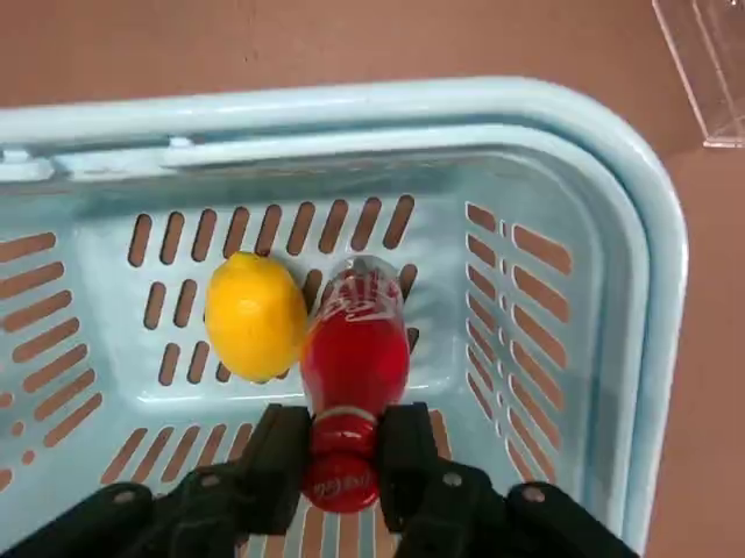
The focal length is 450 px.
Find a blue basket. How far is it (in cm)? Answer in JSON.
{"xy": [348, 104], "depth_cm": 11.2}
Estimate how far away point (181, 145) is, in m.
0.118
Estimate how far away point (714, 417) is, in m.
0.351
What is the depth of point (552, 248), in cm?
17.0
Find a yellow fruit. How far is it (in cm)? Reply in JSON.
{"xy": [255, 317], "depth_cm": 26.1}
